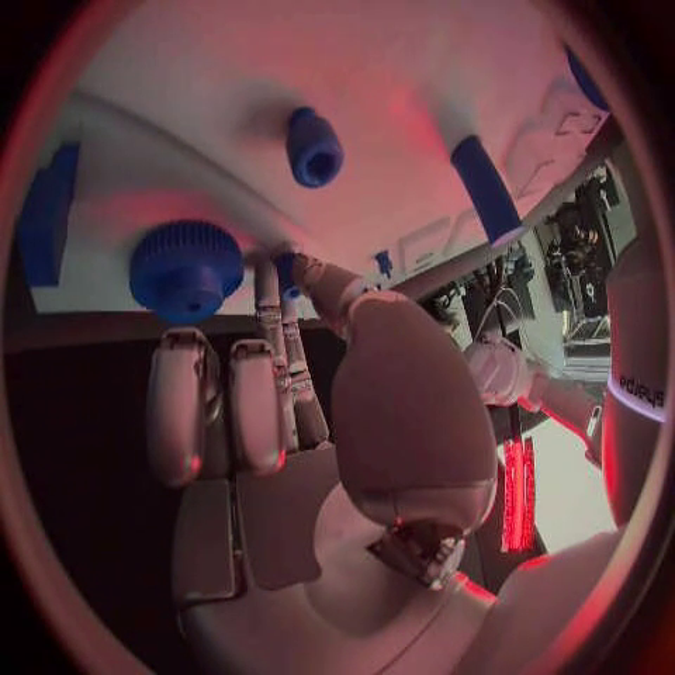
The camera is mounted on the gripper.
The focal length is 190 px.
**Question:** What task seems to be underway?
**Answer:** Handling a small blue part on a white surface

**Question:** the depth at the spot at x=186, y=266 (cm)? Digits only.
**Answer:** 6.8

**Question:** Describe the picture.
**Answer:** A robot hand seen through a round wide-angle view reaches its fingers toward a small blue part among other blue pieces on a pale surface, under reddish light.

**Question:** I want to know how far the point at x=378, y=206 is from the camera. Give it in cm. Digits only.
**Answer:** 10.4

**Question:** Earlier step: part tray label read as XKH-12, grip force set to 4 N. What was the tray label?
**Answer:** The part tray label was XKH-12.

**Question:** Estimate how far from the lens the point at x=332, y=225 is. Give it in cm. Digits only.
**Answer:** 11.2

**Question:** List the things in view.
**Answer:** Robot hand, blue parts, white surface, robot arm, red light, background equipment

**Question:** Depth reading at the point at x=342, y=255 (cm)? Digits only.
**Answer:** 15.7

